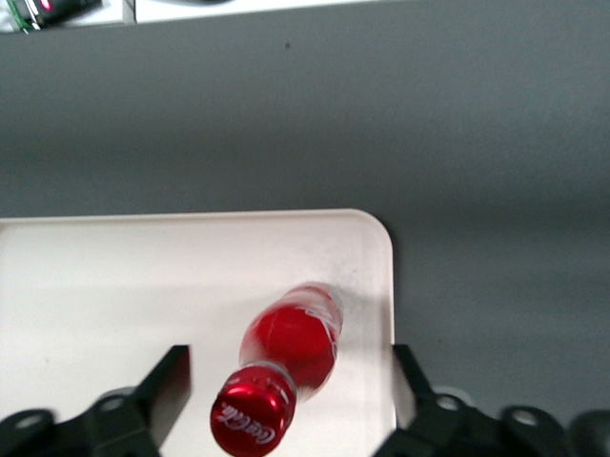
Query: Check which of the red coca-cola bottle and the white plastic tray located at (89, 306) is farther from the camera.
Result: white plastic tray
